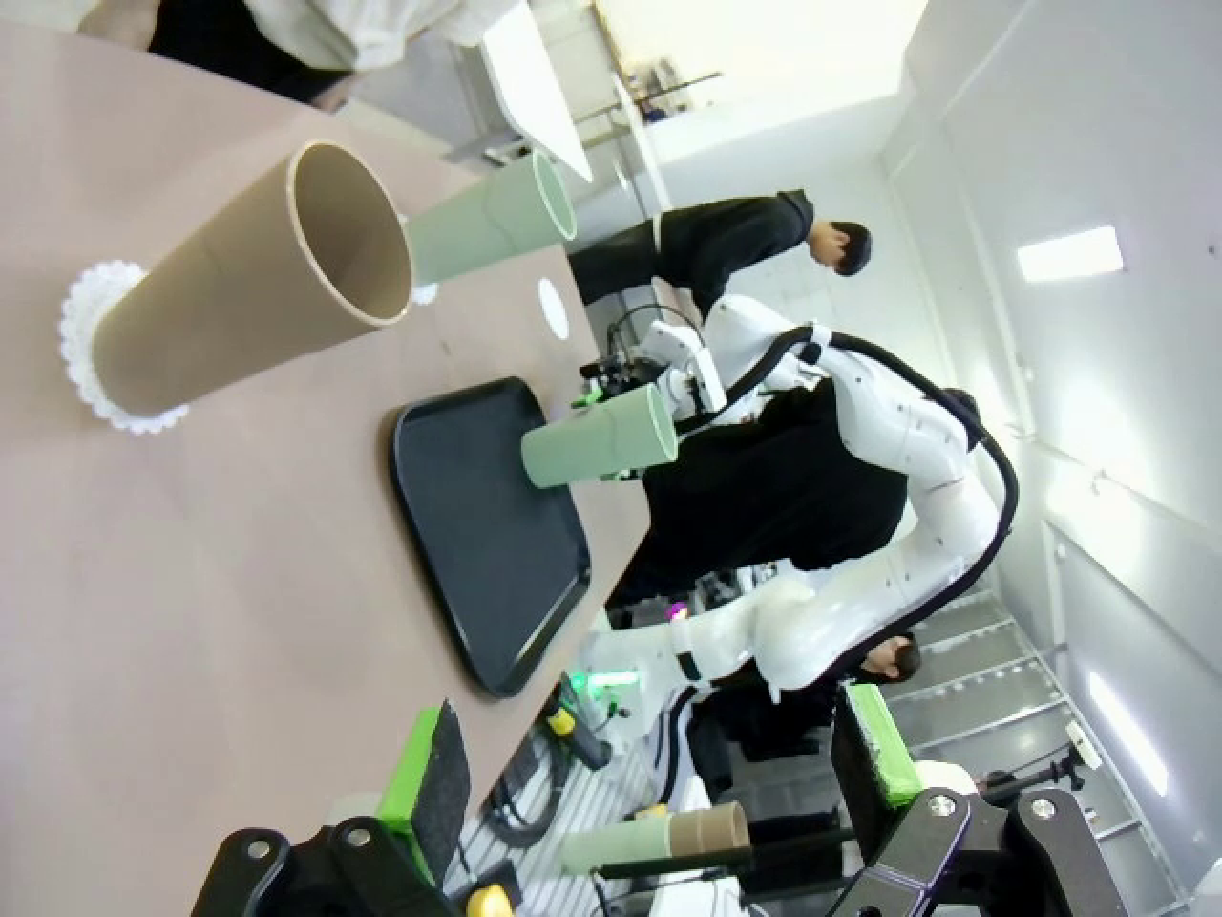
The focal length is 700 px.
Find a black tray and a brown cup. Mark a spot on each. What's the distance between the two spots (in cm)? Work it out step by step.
Black tray: pixel (503, 549), depth ~ 66.2 cm
Brown cup: pixel (298, 268), depth ~ 23.4 cm
Difference in the image plane ~ 15.1 cm
Depth difference = 66.2 - 23.4 = 42.8 cm
Straight-line distance = sqrt(difference in the image plane**2 + depth difference**2) = sqrt(15.1**2 + 42.8**2) = 45.4 cm
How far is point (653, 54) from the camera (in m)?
4.09
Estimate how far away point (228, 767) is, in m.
0.30
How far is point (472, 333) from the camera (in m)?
0.73
